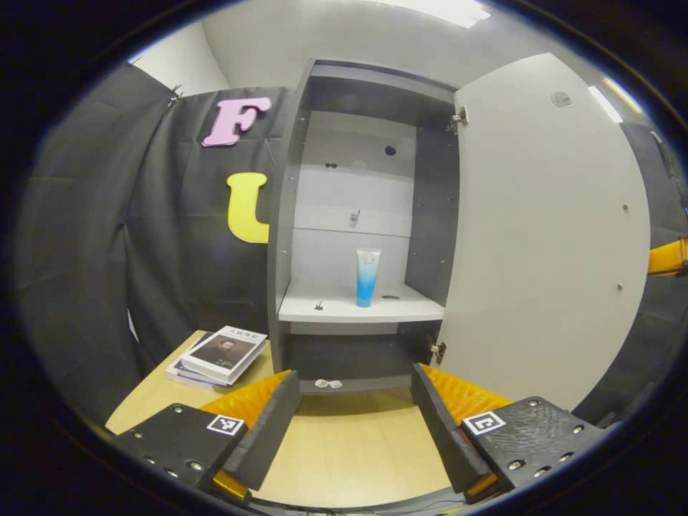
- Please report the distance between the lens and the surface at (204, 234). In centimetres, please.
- About 80.3 cm
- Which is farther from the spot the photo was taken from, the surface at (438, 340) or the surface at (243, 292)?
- The surface at (243, 292)
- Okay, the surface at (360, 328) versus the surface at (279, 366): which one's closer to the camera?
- The surface at (279, 366)
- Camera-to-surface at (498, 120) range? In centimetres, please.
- About 27.1 cm
